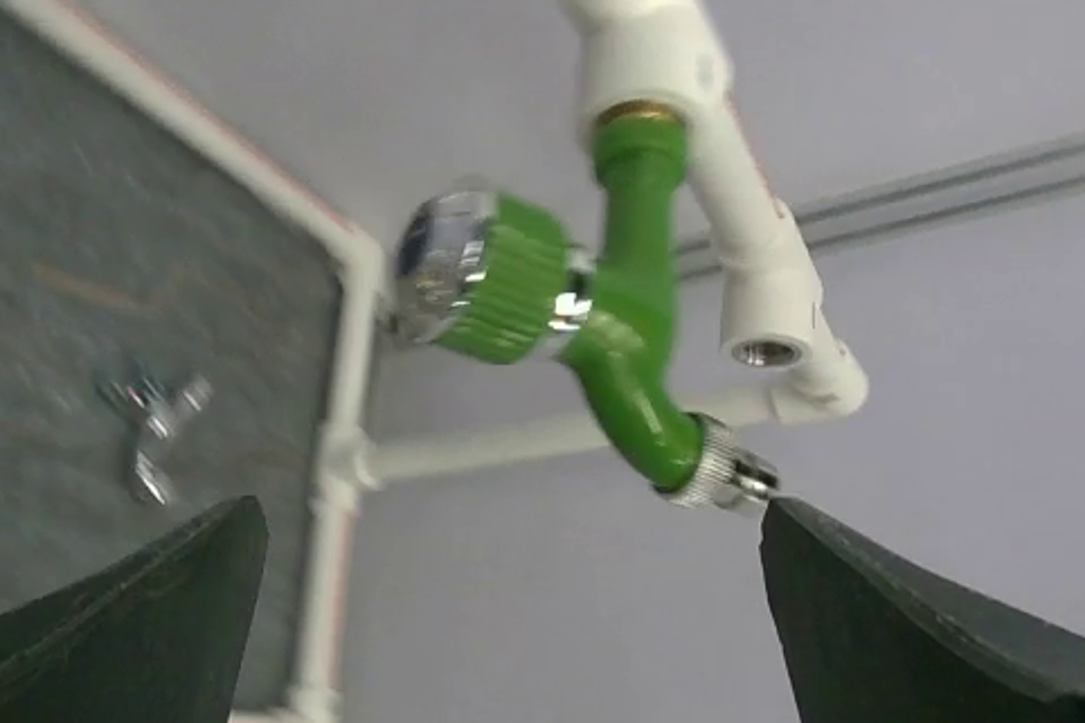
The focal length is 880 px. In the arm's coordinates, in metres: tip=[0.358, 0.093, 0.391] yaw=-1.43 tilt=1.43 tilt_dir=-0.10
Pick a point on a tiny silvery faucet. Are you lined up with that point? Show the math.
Tiny silvery faucet: at (156, 411)
Going straight down, the gripper lands: left of the picture
Gap right in the picture ≈ 0.185 m
Gap up in the picture ≈ 0.165 m
Picture right, in the arm's axes = (cos(yaw), sin(yaw)) = (cos(-1.43), sin(-1.43)) = (0.140, -0.990)
Picture up, in the arm's axes = (-sin(yaw), cos(yaw)) = (0.990, 0.140)
Move = gap right × picture right + gap up × picture up = 0.185 × (0.140, -0.990) + 0.165 × (0.990, 0.140) = (0.189, -0.160) m
Goal = tip + move = (0.358, 0.093) + (0.189, -0.160) = (0.547, -0.067) m
Length of the move = √(0.189² + (-0.160)²) = 0.248 m
Lined up (within 0.02 m)? 0.248 ≥ 0.02, so no
